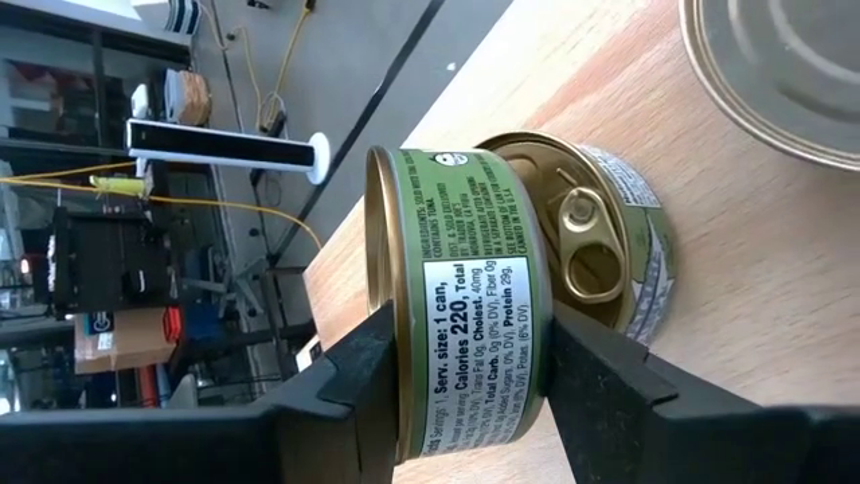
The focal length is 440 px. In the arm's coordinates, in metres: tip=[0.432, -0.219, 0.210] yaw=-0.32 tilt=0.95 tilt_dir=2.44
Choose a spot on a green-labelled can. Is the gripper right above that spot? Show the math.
Green-labelled can: pixel (454, 246)
Where the gripper would land: (620, 290)
Error right in the picture ≈ 0.011 m, ignoring height (the point only appears left of the landing spot because of the viewpoint)
Error up in the picture ≈ 0.018 m
Picture right, in the arm's axes = (cos(yaw), sin(yaw)) = (cos(-0.32), sin(-0.32)) = (0.949, -0.315)
Picture up, in the arm's axes = (-sin(yaw), cos(yaw)) = (0.315, 0.949)
Move = error right × picture right + error up × picture up = 0.011 × (0.949, -0.315) + 0.018 × (0.315, 0.949) = (0.016, 0.014) m
Goal = tip + move = (0.432, -0.219) + (0.016, 0.014) = (0.448, -0.205) m
Length of the move = √(0.016² + 0.014²) = 0.021 m
Lined up (within 0.02 m)? 0.021 ≥ 0.02, so no
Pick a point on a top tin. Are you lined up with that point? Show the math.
Top tin: pixel (771, 49)
Where the gripper would land: (620, 290)
Error right in the picture ≈ 0.052 m
Error up in the picture ≈ 0.056 m
Picture right, in the arm's axes = (cos(yaw), sin(yaw)) = (cos(-0.32), sin(-0.32)) = (0.949, -0.315)
Picture up, in the arm's axes = (-sin(yaw), cos(yaw)) = (0.315, 0.949)
Move = error right × picture right + error up × picture up = 0.052 × (0.949, -0.315) + 0.056 × (0.315, 0.949) = (0.067, 0.037) m
Goal = tip + move = (0.432, -0.219) + (0.067, 0.037) = (0.499, -0.182) m
Length of the move = √(0.067² + 0.037²) = 0.077 m
Lined up (within 0.02 m)? 0.077 ≥ 0.02, so no
